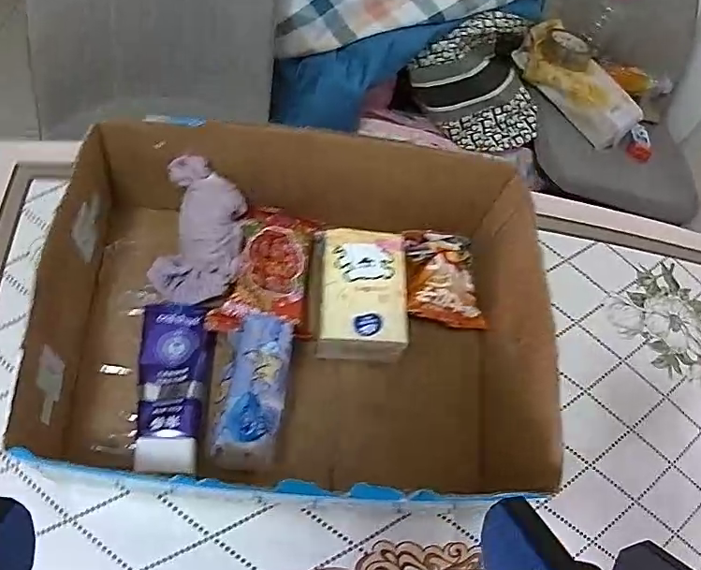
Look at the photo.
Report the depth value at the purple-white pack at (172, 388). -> 373 mm
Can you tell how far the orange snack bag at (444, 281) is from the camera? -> 420 mm
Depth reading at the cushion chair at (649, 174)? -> 1045 mm
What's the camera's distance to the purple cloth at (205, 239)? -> 400 mm
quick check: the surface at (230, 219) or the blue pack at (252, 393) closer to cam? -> the blue pack at (252, 393)
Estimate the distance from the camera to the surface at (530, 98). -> 1052 mm
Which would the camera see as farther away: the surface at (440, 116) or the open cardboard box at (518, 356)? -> the surface at (440, 116)
